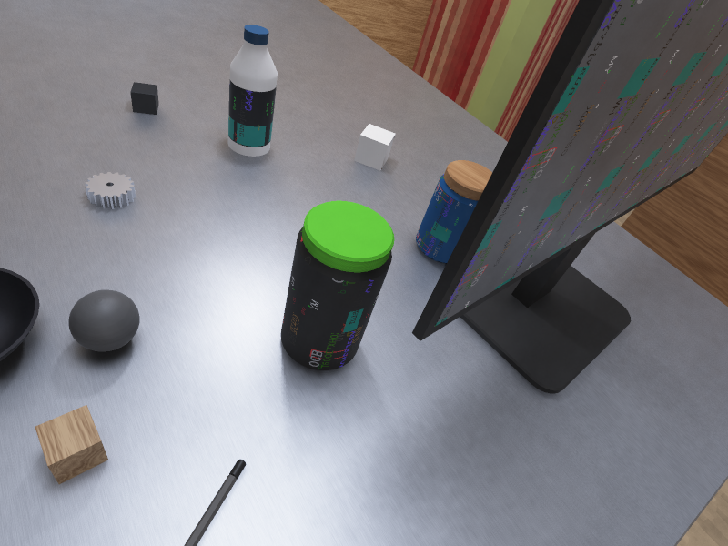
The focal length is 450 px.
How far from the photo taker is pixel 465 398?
442 millimetres

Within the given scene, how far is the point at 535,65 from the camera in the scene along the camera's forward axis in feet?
7.174

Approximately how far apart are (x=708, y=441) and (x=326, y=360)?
1.367ft

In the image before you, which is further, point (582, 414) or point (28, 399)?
point (582, 414)

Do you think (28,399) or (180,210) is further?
(180,210)

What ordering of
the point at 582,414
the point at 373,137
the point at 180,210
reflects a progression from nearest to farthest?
the point at 582,414 < the point at 180,210 < the point at 373,137

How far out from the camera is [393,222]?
0.619m

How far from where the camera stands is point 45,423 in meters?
0.307

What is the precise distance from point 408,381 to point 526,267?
16.5cm

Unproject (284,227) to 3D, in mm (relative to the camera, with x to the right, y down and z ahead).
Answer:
(-99, -56, 557)

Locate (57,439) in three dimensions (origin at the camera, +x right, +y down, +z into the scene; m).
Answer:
(-0.206, 0.113, 0.302)

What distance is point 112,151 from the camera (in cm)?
58.4

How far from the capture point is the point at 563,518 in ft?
1.244

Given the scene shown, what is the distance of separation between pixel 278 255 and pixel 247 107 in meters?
0.222

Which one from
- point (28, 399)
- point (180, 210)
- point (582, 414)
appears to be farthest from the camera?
point (180, 210)

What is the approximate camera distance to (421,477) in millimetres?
375

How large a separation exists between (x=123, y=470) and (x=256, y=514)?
4.03 inches

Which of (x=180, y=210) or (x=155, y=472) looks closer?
(x=155, y=472)

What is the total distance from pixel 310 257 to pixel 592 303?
1.364 ft

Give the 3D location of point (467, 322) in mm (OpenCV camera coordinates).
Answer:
(118, 57, 511)

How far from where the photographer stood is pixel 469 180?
1.673 ft

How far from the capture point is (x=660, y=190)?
0.547m

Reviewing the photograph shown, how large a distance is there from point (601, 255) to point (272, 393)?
54.6 cm
